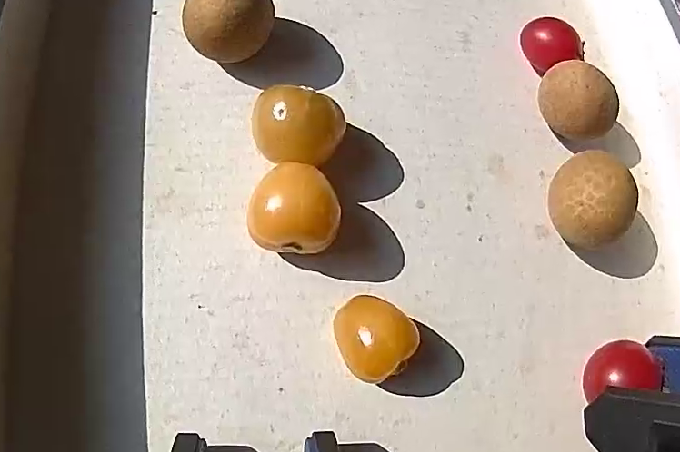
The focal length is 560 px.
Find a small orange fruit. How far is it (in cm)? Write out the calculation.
Position in the image: (375, 335)
Edge pixels: (341, 307), (402, 367)
Span in pixels = √((402 − 341)² + (367 − 307)²) = 86 px
True span ≈ 1.9 cm
Depth = focal length × true span / span in pixels = 560 × 1.9 / 86 = 12.4 cm
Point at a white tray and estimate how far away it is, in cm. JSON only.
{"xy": [107, 306], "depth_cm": 13.4}
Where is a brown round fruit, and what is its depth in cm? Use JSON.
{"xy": [229, 15], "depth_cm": 12.9}
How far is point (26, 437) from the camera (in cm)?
12.7
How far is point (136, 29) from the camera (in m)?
0.151
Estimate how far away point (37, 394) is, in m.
0.129
